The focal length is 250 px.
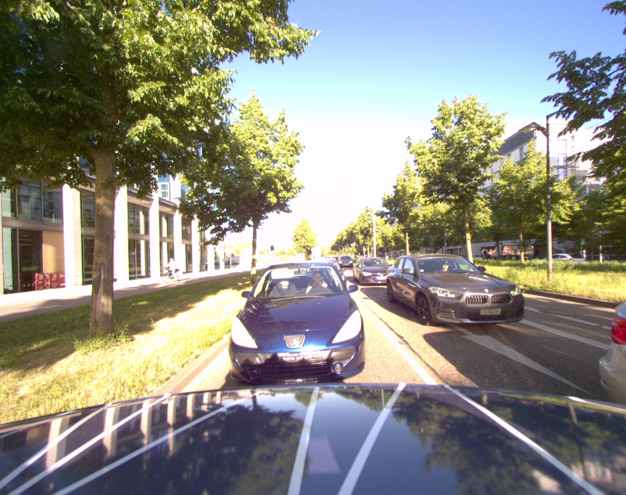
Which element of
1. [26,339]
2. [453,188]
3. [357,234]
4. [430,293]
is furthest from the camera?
[357,234]

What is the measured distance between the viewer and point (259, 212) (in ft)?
46.8

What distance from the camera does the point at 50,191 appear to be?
5.41 m

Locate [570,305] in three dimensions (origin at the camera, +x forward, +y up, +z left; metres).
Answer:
(7.09, -1.69, -7.53)

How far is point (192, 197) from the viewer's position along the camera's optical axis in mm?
12953

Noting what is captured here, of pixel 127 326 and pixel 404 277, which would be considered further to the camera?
pixel 127 326

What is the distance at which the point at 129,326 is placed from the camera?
642cm

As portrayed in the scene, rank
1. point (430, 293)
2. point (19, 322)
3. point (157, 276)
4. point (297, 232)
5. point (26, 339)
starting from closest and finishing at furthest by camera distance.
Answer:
point (430, 293), point (26, 339), point (19, 322), point (157, 276), point (297, 232)

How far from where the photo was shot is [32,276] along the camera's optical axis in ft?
49.1

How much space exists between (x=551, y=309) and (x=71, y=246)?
73.8 ft

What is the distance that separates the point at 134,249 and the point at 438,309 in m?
25.8

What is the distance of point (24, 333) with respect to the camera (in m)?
6.02

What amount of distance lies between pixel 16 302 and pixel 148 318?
833 centimetres

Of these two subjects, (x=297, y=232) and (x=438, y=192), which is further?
(x=297, y=232)

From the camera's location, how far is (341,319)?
10.2ft

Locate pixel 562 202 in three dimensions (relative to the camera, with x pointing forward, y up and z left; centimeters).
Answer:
(2078, 372, -2098)

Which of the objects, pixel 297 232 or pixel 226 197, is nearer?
pixel 226 197

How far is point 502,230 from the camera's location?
41.0m

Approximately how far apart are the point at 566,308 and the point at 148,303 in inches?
534

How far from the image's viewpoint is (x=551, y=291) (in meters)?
8.17

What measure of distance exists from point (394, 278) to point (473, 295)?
2976 millimetres

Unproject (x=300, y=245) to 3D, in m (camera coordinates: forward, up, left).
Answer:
(44.93, 0.28, 2.10)

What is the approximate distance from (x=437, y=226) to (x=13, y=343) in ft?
150
